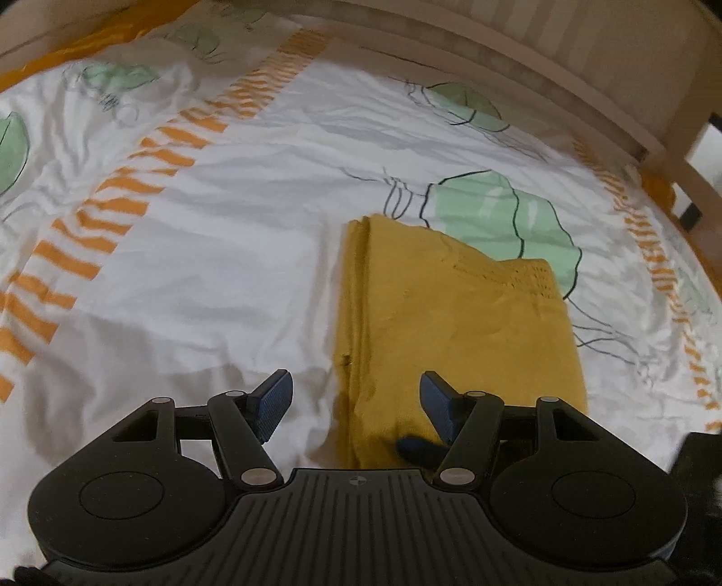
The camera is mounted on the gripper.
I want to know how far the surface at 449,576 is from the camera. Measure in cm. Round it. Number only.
4
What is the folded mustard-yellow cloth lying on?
It is lying on a white sheet with a green, orange and black pattern.
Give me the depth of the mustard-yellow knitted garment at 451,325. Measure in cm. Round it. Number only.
24
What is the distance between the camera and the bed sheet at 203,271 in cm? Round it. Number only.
23
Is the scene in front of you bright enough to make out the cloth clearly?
Yes, the scene is well lit and the cloth is clearly visible.
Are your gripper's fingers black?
Yes, they are black.
